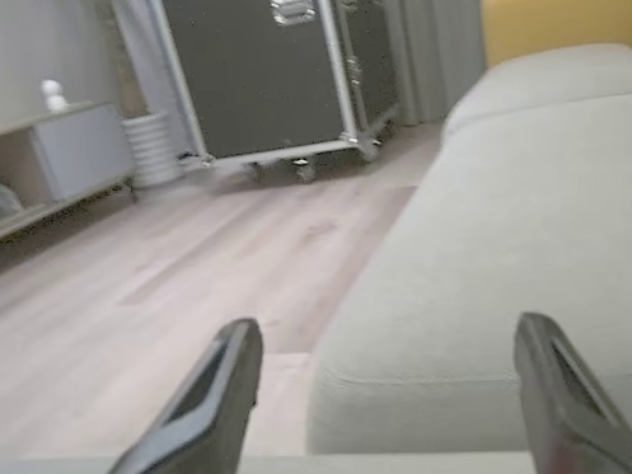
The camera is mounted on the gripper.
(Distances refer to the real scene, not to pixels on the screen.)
Going straight from pixel (398,332) to pixel (588,130) covers 0.66 meters.
The distance of pixel (473,54) from pixel (345,37) is about 1.09 meters.
Pixel (276,90) and pixel (205,33) are 0.35 meters apart.
Measured from the camera, pixel (473,54) is 3.32 meters away.
In camera coordinates, pixel (276,90) has a depth of 2.59 meters.
Between pixel (588,130) and pixel (296,40), the one closer to the camera is pixel (588,130).
In this image, the depth of pixel (398,332) is roughly 0.55 meters.
